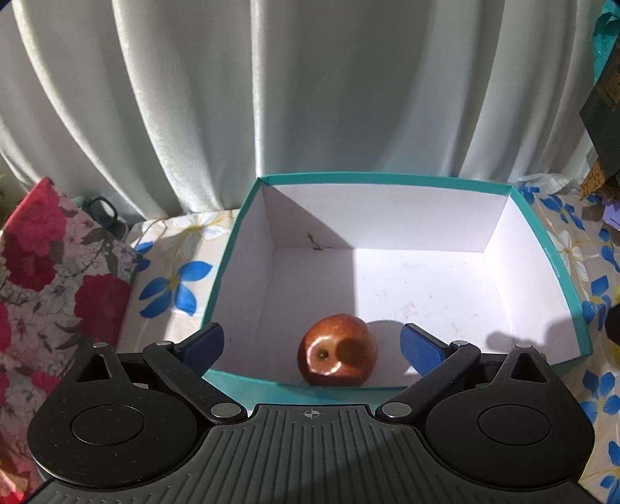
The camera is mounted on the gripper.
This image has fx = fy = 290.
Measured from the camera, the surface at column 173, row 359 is 8 cm away.
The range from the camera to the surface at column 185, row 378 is 7 cm.
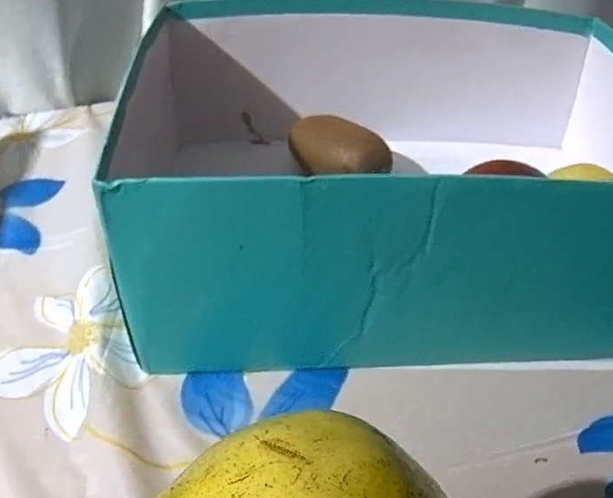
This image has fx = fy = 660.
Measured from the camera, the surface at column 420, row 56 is 42 cm away.
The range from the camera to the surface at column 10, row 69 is 47 cm.
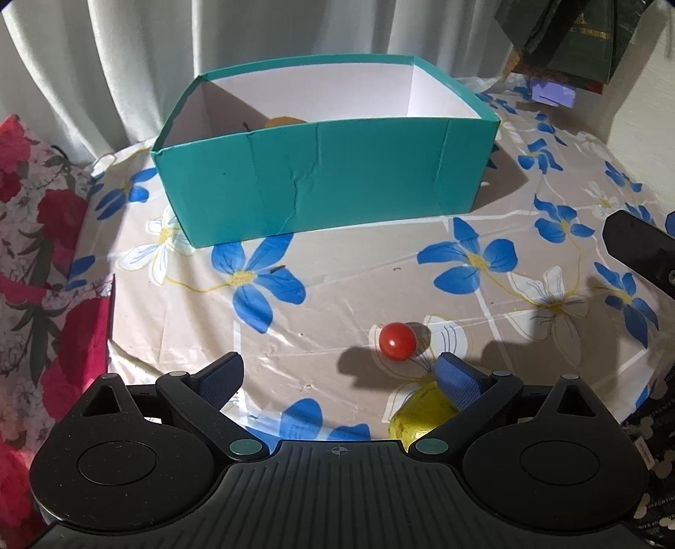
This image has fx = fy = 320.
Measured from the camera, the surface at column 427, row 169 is 25 cm away.
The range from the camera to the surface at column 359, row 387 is 21 cm.
